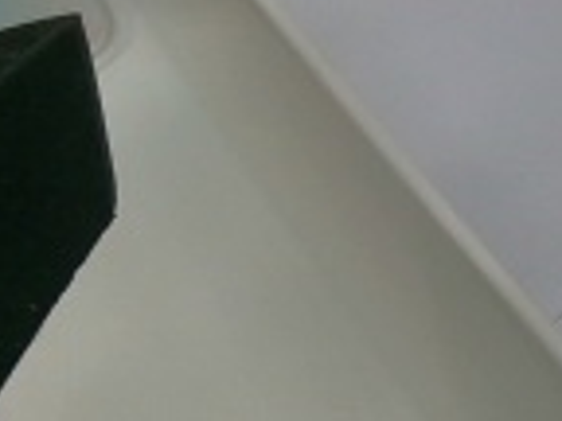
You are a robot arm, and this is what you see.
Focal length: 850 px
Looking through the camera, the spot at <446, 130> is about twenty-six centimetres away.
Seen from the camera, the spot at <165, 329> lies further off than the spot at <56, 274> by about fourteen centimetres.
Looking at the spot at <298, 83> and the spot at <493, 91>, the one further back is the spot at <493, 91>.
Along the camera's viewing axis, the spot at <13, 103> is eight centimetres out.
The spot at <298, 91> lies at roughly seventeen centimetres from the camera.
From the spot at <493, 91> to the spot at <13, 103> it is twenty centimetres.
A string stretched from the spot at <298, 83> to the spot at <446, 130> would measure ten centimetres.
